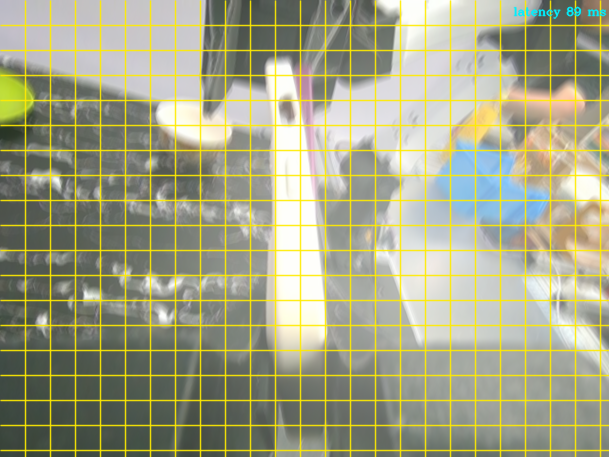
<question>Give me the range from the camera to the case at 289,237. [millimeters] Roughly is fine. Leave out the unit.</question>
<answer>94</answer>
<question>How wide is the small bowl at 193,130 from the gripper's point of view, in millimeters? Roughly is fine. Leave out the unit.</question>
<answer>111</answer>
